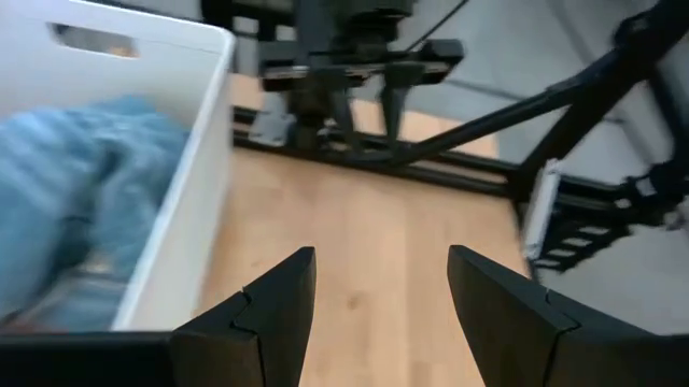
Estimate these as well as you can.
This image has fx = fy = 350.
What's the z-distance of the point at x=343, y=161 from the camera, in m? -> 0.56 m
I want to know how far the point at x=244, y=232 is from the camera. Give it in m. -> 0.47 m
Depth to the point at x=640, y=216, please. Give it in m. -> 0.61 m
